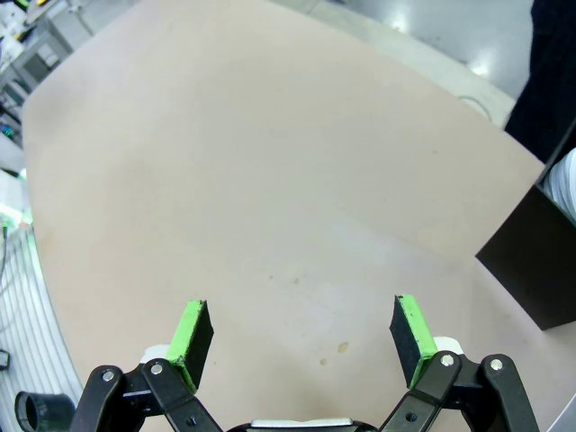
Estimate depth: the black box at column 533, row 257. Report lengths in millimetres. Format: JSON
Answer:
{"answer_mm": 205}
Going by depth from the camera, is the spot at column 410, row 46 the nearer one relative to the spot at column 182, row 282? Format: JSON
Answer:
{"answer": false}
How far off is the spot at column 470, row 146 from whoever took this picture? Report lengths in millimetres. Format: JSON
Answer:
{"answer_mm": 337}
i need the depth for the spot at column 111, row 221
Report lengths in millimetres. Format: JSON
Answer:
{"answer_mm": 407}
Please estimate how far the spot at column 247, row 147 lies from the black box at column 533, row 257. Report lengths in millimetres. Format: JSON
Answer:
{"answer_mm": 336}
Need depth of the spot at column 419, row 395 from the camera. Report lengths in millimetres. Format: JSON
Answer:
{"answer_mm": 76}
